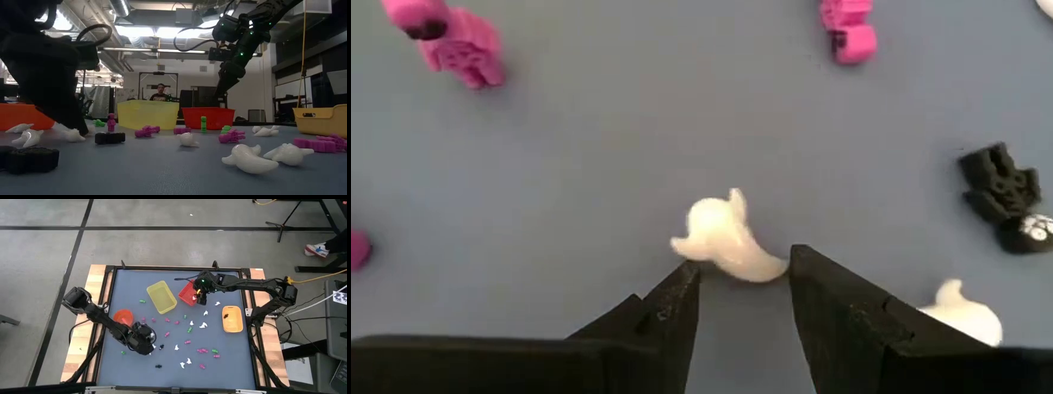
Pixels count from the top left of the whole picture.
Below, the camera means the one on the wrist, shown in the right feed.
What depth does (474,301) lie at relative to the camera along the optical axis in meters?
0.10

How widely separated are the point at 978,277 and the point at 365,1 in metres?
0.21

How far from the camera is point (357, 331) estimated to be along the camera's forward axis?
9.7 cm

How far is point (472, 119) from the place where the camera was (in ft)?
0.37

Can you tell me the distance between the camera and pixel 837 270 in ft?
0.28

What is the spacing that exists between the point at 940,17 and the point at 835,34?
0.05m

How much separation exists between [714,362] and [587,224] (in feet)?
0.17

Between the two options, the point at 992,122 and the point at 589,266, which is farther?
the point at 992,122

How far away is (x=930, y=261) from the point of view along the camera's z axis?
12.2 cm

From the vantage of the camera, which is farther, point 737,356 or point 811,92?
point 811,92

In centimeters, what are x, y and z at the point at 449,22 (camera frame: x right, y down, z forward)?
(-6.5, -4.5, 9.7)

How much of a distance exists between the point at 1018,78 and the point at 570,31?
16.2 cm

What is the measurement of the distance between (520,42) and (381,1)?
0.144 ft

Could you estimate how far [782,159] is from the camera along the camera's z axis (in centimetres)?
12.3

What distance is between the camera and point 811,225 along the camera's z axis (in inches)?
4.70

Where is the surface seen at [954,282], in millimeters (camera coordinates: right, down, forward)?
(79, 26, 119)

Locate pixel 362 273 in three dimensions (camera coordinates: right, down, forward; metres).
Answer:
(-0.089, 0.020, 0.100)

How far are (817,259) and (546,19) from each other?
0.11m

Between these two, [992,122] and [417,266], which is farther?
[992,122]

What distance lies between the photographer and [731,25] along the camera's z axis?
0.13m

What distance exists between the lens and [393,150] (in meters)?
0.11
